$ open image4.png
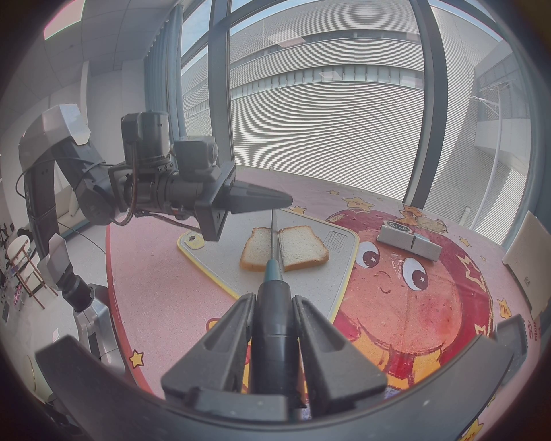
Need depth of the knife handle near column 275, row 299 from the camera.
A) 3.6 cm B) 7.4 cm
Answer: B) 7.4 cm
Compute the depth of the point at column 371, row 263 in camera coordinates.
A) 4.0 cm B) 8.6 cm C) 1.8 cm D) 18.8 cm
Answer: D) 18.8 cm
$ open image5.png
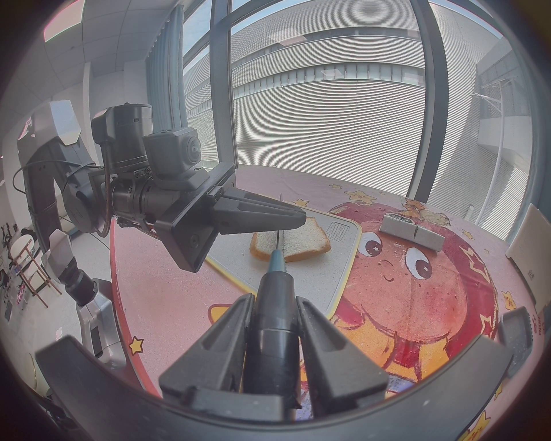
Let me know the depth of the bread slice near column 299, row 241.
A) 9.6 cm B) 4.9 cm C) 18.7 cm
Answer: C) 18.7 cm
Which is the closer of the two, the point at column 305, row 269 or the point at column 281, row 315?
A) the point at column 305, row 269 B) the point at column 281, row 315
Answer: B) the point at column 281, row 315
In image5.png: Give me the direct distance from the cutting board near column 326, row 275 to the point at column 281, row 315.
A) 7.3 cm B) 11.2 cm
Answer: B) 11.2 cm
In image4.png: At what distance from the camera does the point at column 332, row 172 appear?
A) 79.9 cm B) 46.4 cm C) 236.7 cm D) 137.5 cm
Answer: A) 79.9 cm
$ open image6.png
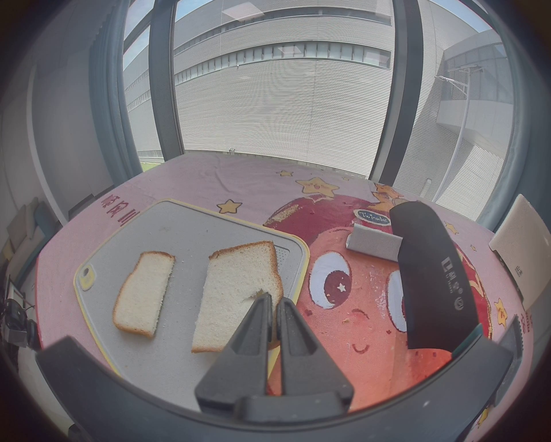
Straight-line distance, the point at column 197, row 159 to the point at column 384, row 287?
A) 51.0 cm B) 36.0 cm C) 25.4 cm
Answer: A) 51.0 cm
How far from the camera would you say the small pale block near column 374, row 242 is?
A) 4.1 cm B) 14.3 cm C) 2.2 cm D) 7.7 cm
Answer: B) 14.3 cm
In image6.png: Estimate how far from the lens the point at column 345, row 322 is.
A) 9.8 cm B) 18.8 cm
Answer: A) 9.8 cm
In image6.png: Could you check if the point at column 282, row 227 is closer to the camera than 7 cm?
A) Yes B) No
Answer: B) No
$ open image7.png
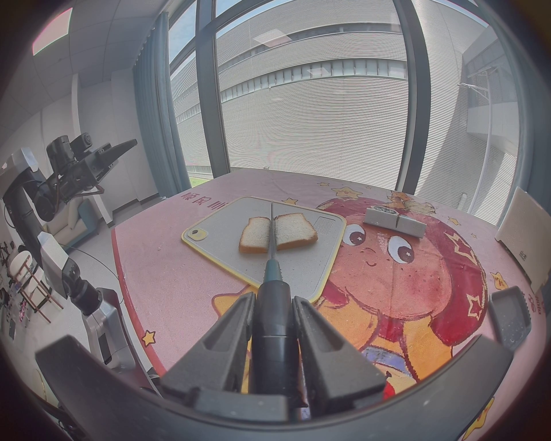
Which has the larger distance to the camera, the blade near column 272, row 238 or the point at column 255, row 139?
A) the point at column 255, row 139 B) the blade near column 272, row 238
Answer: A) the point at column 255, row 139
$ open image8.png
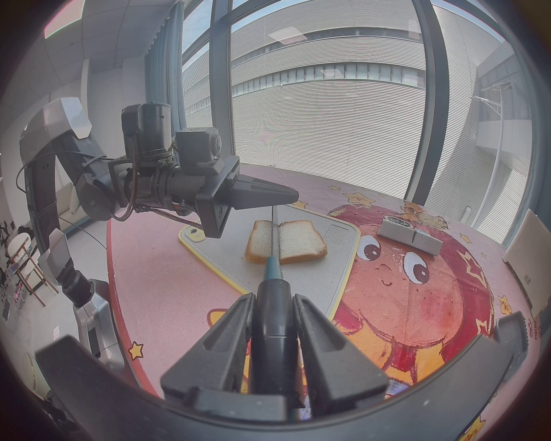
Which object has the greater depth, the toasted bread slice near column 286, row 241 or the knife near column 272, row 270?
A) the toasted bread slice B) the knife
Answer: A) the toasted bread slice
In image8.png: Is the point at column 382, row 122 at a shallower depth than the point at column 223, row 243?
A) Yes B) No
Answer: B) No
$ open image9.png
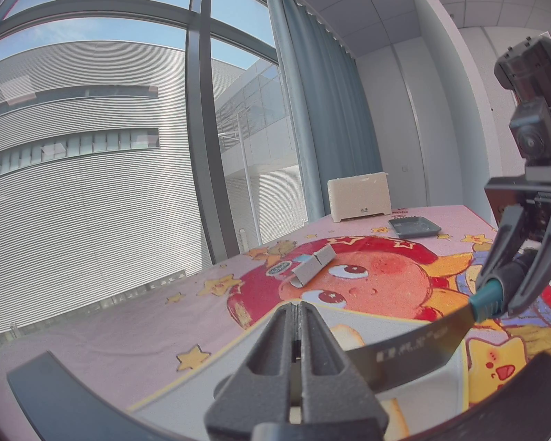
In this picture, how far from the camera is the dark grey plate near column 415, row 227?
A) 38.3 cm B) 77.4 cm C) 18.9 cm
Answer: A) 38.3 cm
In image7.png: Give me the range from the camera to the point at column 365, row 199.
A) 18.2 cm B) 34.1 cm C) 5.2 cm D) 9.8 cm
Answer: B) 34.1 cm
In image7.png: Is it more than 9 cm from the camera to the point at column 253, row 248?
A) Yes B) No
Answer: A) Yes
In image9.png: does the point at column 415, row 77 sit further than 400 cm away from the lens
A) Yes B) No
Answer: B) No
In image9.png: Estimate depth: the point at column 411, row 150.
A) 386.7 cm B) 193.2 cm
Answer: B) 193.2 cm
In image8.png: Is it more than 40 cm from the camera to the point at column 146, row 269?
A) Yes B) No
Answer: B) No
